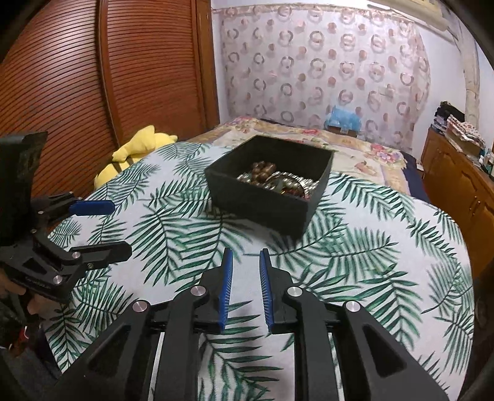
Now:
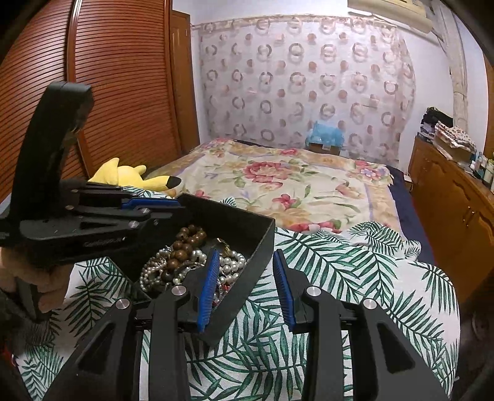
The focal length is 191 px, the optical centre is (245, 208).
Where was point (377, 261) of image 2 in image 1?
[399, 197]
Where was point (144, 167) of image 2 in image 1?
[175, 137]
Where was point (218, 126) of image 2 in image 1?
[239, 106]
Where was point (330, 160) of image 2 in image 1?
[349, 141]
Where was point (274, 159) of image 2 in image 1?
[297, 137]
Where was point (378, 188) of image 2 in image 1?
[393, 170]
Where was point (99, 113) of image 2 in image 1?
[130, 86]
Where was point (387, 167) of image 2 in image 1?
[401, 152]
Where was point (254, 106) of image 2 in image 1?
[274, 88]
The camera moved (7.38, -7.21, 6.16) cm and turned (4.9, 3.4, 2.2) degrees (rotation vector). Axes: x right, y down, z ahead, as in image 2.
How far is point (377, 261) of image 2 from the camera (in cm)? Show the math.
Same point in image 1: (399, 197)
Lens distortion: too large to triangulate
Estimated depth ≈ 19.0 cm
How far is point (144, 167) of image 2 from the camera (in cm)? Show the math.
Same point in image 1: (175, 137)
Lens distortion: too large to triangulate
Estimated depth ≈ 84.2 cm
